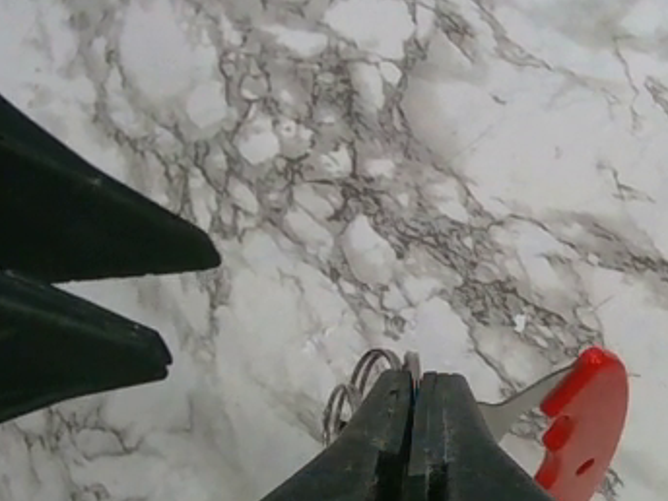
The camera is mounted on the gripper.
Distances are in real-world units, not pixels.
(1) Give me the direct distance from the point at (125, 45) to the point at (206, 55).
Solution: It's about 5.2 cm.
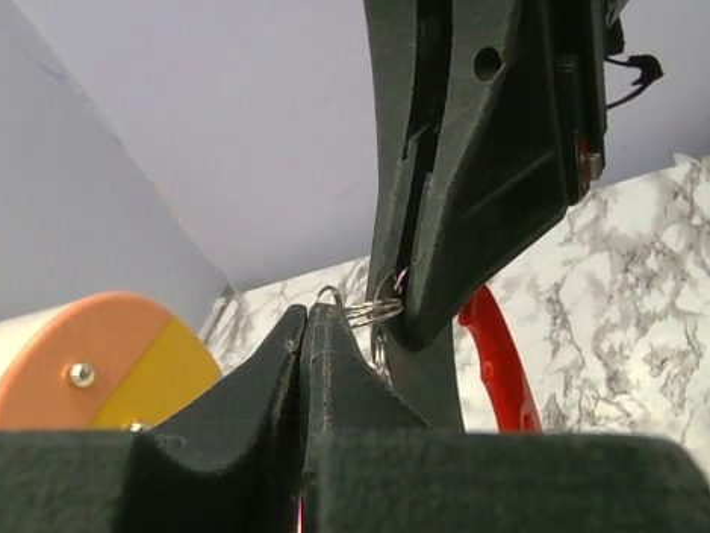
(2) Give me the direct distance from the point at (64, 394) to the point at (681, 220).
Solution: It's about 57.9 cm.
